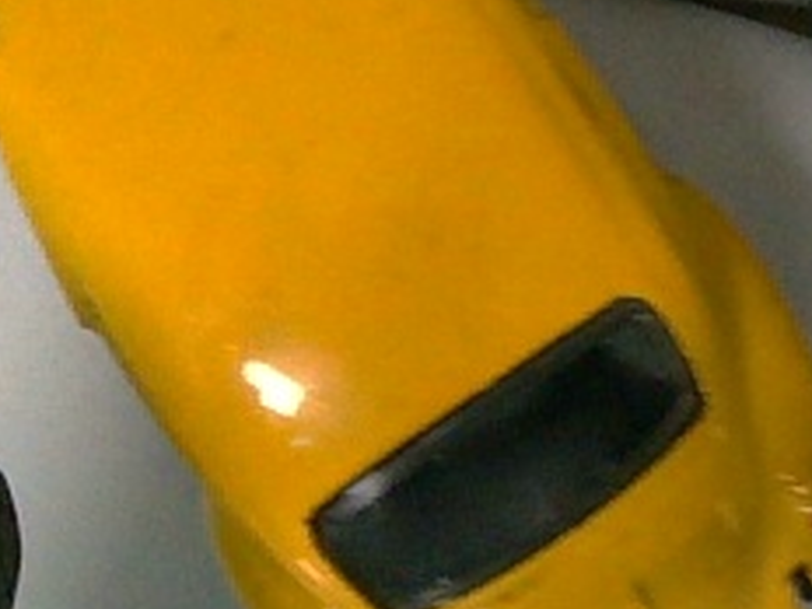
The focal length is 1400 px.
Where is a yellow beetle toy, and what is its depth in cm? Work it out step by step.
Pixel: (365, 274)
Edge pixels: (112, 351), (588, 70)
Apparent size = √((588 - 112)² + (351 - 70)²) = 553 px
True size ≈ 3.8 cm
Depth = focal length × true size / apparent size = 1400 × 3.8 / 553 = 9.6 cm
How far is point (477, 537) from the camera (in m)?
0.086
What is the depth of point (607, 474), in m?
0.087
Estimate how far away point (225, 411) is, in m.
0.089
